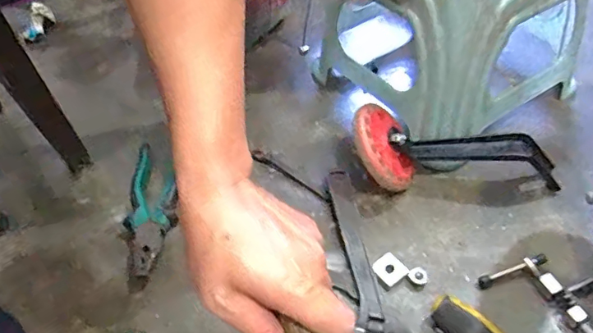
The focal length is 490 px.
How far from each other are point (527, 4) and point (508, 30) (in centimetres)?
3.0

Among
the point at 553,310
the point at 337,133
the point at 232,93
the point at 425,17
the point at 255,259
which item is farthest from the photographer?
the point at 337,133

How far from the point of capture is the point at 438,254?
0.51m

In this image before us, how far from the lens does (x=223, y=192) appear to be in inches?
12.47

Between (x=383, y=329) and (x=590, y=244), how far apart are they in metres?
0.23

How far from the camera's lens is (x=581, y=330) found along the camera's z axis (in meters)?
0.44

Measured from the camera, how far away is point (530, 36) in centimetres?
72.4

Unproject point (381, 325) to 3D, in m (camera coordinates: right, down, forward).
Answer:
(0.076, 0.143, 0.443)

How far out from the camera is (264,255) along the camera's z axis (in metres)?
0.30

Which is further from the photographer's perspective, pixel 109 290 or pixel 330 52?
pixel 330 52

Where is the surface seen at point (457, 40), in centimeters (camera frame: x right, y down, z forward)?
(16.5, -12.9, 50.5)

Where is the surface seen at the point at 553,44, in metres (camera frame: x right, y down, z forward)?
(0.357, -0.169, 0.684)

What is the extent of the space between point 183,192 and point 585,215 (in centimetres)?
43.5

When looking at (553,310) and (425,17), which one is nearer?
(553,310)

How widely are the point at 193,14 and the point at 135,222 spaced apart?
11.36 inches

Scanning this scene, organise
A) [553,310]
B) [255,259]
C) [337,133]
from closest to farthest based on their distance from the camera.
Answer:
[255,259] < [553,310] < [337,133]

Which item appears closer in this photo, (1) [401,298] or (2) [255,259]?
(2) [255,259]

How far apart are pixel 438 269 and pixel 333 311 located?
23.2cm

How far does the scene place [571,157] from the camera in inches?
23.92

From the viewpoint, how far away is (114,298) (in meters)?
0.49

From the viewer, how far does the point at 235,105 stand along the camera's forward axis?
0.34 metres

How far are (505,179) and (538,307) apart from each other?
169 mm

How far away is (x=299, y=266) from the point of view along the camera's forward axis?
0.988 feet
